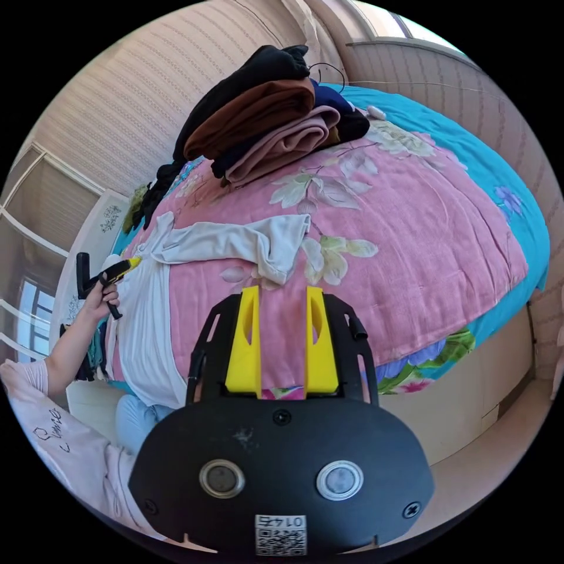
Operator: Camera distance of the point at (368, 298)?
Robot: Approximately 166 mm.
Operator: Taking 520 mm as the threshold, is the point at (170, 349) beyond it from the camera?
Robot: No.
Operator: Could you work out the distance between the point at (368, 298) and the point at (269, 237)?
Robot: Approximately 165 mm.
